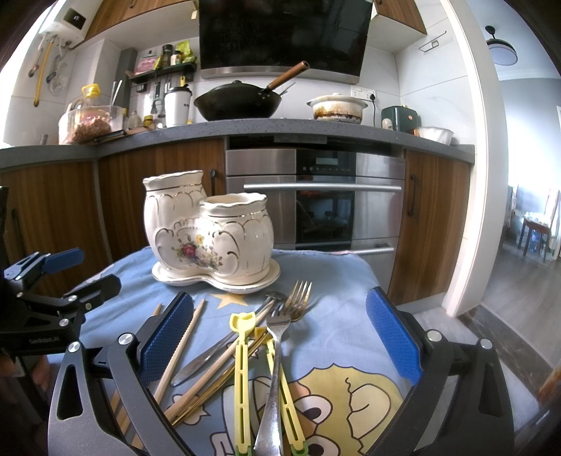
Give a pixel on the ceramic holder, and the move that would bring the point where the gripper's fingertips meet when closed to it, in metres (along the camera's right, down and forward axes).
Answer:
[210, 231], offset (-0.078, -0.037, 0.097)

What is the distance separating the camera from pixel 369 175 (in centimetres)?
63.7

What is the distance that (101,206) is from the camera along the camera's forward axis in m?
0.557

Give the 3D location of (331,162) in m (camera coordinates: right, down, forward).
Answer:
(0.153, -0.207, 0.614)

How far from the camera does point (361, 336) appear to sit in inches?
7.22

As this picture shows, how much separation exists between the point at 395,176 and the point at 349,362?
665mm

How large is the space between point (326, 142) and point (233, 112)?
1.230 ft

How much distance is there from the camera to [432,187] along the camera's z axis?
0.676 meters

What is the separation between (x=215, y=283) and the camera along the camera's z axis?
0.245 m

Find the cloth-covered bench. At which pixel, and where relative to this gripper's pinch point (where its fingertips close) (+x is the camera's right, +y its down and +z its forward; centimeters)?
(333, 280), offset (7.1, 3.1, 15.6)

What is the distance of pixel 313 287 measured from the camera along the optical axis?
10.78 inches

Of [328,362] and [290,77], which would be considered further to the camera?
[290,77]

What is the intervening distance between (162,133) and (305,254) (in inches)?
20.25

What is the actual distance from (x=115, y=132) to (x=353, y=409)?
2.527 feet

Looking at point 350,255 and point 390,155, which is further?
point 390,155

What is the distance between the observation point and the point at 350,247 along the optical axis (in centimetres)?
70.3

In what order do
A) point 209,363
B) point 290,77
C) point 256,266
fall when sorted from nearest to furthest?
point 209,363, point 256,266, point 290,77

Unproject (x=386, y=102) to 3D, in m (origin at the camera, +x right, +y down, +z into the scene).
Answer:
(0.675, -0.825, 1.080)

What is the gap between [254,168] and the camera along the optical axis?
0.595 m
